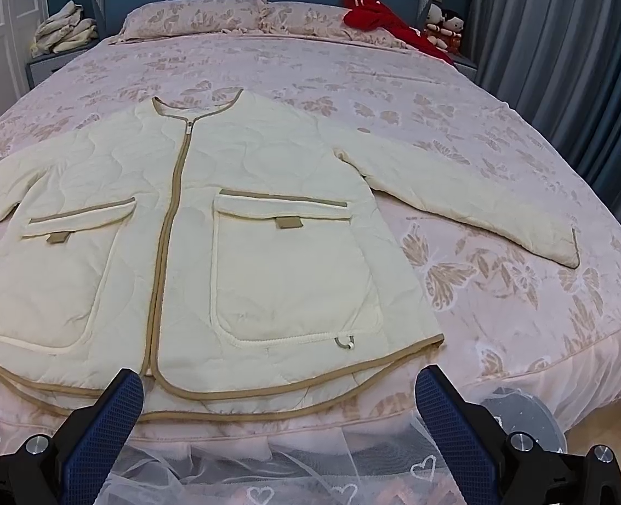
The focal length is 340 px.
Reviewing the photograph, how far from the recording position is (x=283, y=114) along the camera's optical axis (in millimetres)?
581

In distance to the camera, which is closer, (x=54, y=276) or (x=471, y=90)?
(x=54, y=276)

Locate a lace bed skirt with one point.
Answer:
(278, 486)

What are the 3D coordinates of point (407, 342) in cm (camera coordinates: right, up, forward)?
(9.0, -8.1, 29.5)

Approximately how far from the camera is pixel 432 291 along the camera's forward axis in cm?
36.7

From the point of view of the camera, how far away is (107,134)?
1.617ft

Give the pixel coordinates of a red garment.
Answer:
[377, 17]

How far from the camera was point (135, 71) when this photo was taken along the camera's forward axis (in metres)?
0.839

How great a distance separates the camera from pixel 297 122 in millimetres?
567

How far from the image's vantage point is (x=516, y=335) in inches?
13.33

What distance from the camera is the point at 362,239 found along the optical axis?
0.375 metres

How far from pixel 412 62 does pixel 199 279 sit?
1393 millimetres

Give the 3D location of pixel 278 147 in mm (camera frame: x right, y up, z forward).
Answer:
(-46, 159, 497)

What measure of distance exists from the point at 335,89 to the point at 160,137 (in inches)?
19.52

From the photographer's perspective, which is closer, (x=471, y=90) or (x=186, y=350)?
(x=186, y=350)

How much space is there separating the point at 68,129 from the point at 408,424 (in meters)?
0.786

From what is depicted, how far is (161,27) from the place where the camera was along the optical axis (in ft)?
3.820

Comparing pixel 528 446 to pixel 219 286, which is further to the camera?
pixel 219 286

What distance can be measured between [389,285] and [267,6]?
5.151 feet
